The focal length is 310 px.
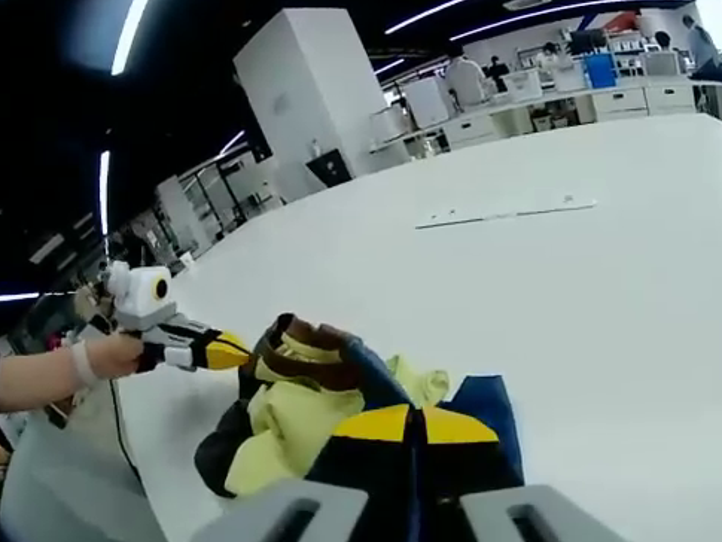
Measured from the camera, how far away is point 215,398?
1.175 feet

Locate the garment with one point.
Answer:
[288,425]

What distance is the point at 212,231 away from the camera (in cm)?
571.0

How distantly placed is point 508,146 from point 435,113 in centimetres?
174.0

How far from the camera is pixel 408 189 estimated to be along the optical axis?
79.2 cm

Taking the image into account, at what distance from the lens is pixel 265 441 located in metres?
0.197

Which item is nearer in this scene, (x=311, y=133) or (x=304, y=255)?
(x=304, y=255)

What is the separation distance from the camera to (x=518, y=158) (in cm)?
63.9

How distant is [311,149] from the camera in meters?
2.955

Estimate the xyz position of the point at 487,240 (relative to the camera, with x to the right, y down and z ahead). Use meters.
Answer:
(0.166, -0.040, 0.389)

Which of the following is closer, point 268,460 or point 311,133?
point 268,460

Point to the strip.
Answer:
(502, 210)

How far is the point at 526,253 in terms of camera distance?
1.048 ft

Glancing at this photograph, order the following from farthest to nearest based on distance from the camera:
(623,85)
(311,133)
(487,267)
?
(311,133) → (623,85) → (487,267)

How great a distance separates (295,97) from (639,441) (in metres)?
3.287

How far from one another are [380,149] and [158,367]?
2.680 m

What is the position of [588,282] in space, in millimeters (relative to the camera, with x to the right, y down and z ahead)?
(207, 12, 233)

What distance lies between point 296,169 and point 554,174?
3.062 metres

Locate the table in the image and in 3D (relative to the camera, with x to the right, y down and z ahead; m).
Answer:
(660,267), at (0.271, 0.000, 0.190)

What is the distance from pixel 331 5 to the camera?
2920 millimetres
